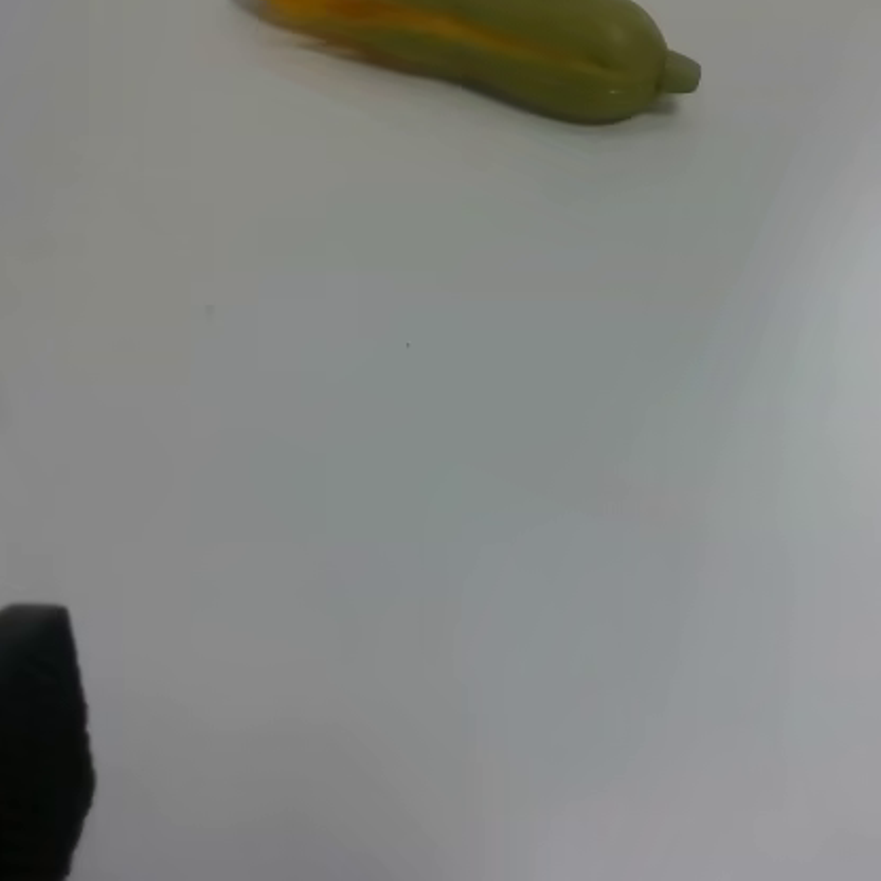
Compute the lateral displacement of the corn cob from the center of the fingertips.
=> 0.041 m left
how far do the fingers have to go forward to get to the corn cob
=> 0.436 m
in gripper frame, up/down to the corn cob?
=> 0.003 m up
